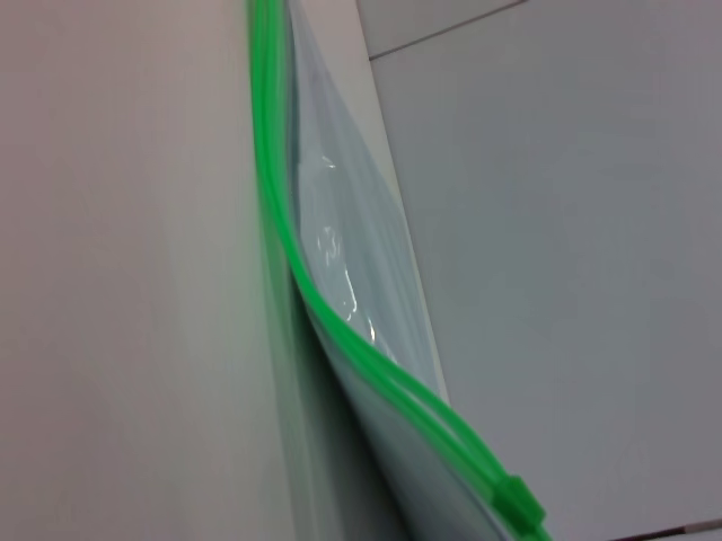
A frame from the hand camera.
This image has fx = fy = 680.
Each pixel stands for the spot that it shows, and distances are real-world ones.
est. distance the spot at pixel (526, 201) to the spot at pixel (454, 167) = 2.2 in
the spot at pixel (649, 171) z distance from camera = 17.2 in
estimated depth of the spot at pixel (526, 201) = 18.0 in
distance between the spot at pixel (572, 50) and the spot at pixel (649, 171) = 4.2 in
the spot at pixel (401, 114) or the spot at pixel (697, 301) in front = the spot at pixel (697, 301)
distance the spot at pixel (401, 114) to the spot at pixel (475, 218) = 3.9 in
